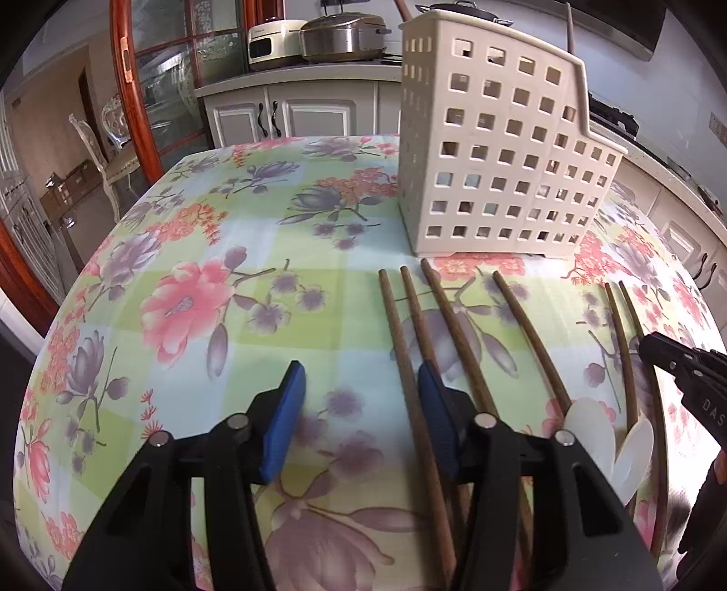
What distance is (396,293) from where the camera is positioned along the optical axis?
0.536 ft

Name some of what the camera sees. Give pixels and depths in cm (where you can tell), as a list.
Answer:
- pan [463, 11]
- floral tablecloth [191, 254]: 19.0 cm
- chair [122, 166]
- cream perforated utensil basket [500, 150]: 11.9 cm

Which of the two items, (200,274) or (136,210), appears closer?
(200,274)

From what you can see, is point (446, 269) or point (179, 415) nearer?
point (179, 415)

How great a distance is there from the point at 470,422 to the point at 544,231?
15.8cm

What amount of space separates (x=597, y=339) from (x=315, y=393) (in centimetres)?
18.2

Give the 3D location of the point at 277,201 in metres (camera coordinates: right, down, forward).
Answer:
(-0.076, -0.088, 0.232)

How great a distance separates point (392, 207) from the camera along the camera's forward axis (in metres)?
0.222

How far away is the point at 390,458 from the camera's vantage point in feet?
0.346

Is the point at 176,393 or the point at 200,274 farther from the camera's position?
the point at 200,274

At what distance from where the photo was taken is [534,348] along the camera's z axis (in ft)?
0.446

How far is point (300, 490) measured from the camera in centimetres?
9.6

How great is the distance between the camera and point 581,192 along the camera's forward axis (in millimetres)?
133

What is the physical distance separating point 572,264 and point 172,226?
36.1 cm

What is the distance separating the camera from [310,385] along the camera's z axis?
0.418 ft

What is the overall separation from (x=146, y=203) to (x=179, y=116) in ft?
3.535

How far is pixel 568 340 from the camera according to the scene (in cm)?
13.9

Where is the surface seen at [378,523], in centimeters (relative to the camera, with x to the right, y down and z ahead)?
(0.7, 9.1, 8.7)
